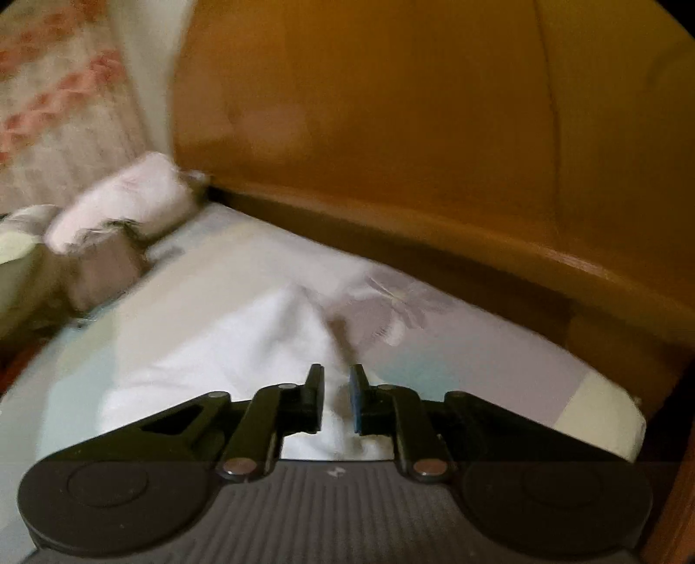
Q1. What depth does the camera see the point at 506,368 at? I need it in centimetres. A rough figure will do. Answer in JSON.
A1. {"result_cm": 18}

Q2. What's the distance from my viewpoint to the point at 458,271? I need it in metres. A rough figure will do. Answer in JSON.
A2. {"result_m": 0.23}

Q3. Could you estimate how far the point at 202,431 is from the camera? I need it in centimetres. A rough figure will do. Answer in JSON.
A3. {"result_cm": 7}

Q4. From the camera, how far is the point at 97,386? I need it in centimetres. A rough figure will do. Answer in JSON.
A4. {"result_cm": 32}

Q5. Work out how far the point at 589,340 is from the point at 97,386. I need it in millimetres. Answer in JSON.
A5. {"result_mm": 498}

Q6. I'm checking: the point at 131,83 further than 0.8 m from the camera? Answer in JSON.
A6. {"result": true}

